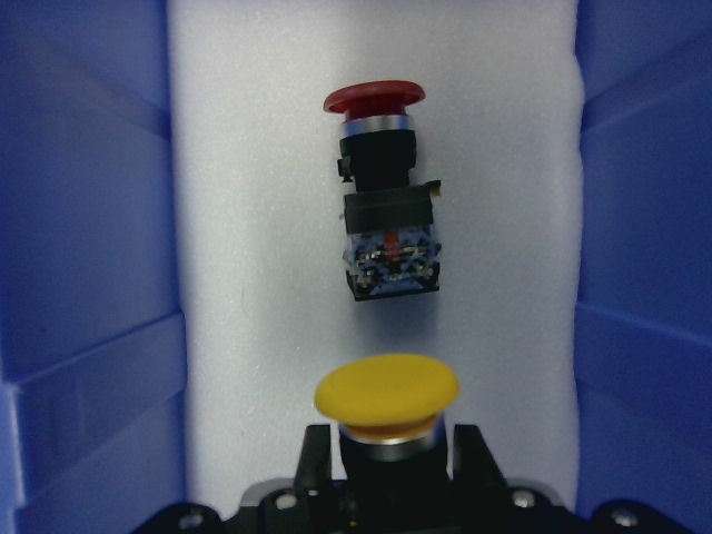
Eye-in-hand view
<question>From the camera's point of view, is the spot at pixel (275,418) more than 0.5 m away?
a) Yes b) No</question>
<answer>b</answer>
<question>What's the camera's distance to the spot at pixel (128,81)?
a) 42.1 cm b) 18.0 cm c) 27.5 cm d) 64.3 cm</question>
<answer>b</answer>
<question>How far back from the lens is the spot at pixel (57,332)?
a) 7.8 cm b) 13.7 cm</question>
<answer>b</answer>
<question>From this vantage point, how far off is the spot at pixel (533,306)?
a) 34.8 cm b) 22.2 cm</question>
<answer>b</answer>
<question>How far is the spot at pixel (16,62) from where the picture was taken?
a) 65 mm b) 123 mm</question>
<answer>b</answer>
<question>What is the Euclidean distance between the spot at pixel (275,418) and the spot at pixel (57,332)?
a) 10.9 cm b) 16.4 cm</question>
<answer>a</answer>
